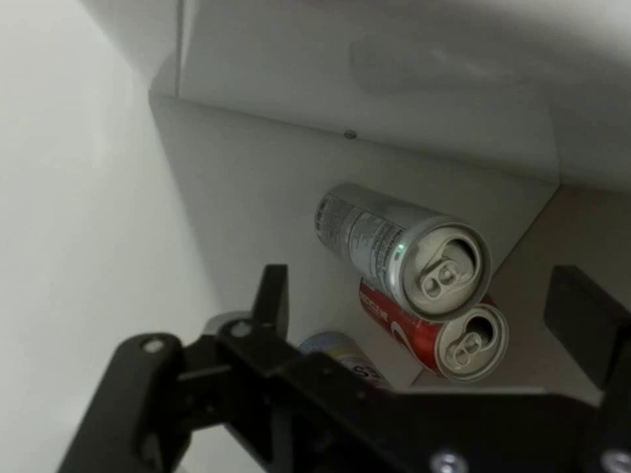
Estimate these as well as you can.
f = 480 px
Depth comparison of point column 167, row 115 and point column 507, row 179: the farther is point column 507, row 179.
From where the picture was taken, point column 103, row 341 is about 361 mm away.
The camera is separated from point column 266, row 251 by 381 mm.
